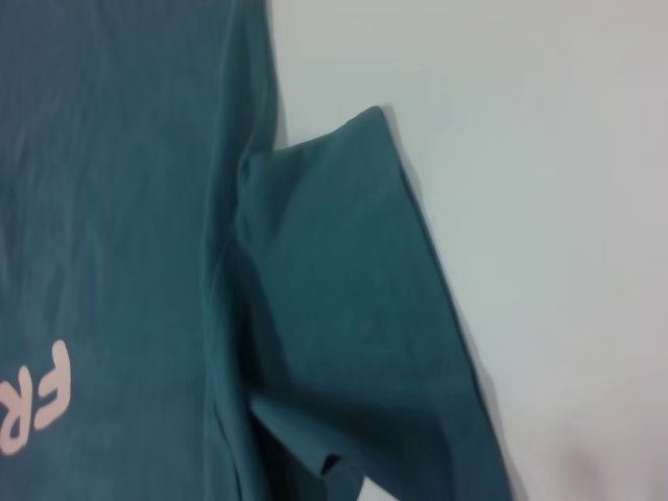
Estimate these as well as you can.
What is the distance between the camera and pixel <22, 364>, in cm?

41.1 centimetres.

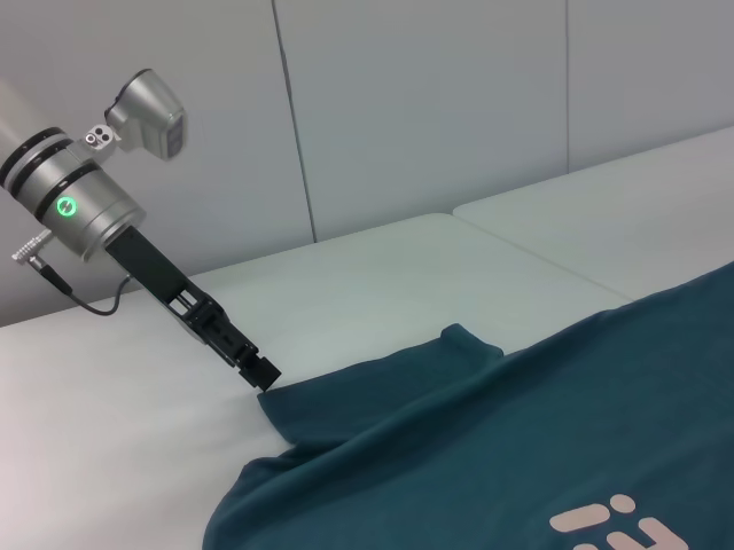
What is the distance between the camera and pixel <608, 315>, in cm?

58.7 centimetres.

